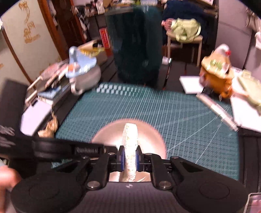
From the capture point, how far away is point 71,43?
218.0cm

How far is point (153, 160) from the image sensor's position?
0.284 feet

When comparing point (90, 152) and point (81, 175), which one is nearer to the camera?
point (81, 175)

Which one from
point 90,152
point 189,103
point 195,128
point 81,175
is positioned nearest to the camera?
point 81,175

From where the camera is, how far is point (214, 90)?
267 mm

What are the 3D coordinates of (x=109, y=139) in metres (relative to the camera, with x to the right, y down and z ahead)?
(-0.034, 0.033, 0.203)

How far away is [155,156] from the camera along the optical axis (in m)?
0.095

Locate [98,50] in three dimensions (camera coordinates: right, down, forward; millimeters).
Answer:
(-126, -284, 429)

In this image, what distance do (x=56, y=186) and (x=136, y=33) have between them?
1.006ft

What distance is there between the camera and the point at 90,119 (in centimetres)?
29.5

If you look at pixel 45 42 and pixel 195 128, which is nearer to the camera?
pixel 195 128

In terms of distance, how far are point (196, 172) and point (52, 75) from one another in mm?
470

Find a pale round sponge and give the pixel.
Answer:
(129, 139)

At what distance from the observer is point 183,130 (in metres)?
0.238

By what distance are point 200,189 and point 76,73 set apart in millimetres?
359

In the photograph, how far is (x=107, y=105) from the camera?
0.313 metres

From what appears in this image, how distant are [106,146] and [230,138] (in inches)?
10.41

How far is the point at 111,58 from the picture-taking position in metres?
0.493
